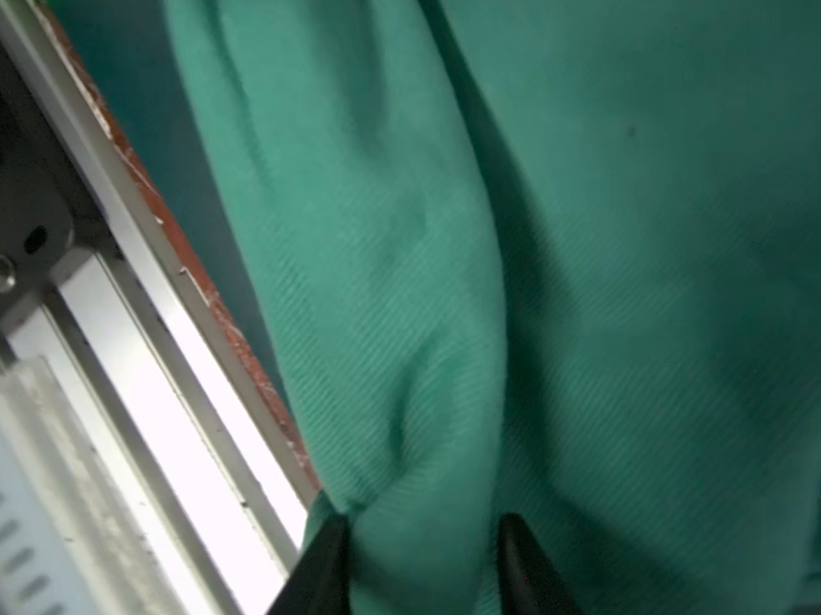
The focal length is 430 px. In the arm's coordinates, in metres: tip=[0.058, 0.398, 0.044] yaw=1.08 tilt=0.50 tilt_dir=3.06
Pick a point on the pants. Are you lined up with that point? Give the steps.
Pants: at (647, 244)
Going straight down, the gripper lands at: (429, 486)
Offset right in the image ≈ 0.052 m
Offset up in the image ≈ 0.064 m
Image right, in the arm's axes = (cos(yaw), sin(yaw)) = (cos(1.08), sin(1.08)) = (0.471, 0.882)
Image up, in the arm's axes = (-sin(yaw), cos(yaw)) = (-0.882, 0.471)
Move = offset right × image right + offset up × image up = 0.052 × (0.471, 0.882) + 0.064 × (-0.882, 0.471) = (-0.032, 0.076) m
New position = tip + move = (0.058, 0.398) + (-0.032, 0.076) = (0.026, 0.474) m
Length of the move = √((-0.032)² + 0.076²) = 0.082 m
Lined up (within 0.02 m)? 0.082 ≥ 0.02, so no
